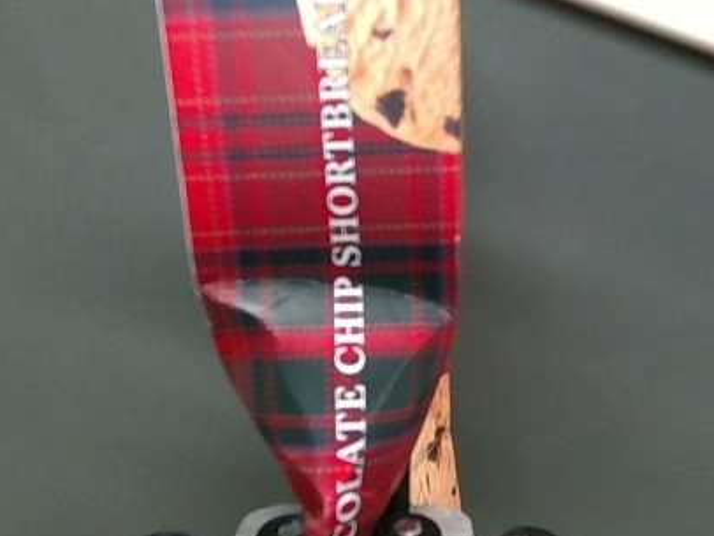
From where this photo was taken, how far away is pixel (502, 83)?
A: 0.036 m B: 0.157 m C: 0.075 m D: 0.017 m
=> B
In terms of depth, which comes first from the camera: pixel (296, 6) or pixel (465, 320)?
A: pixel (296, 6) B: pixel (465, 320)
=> A
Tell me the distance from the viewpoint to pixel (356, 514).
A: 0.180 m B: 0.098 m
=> B
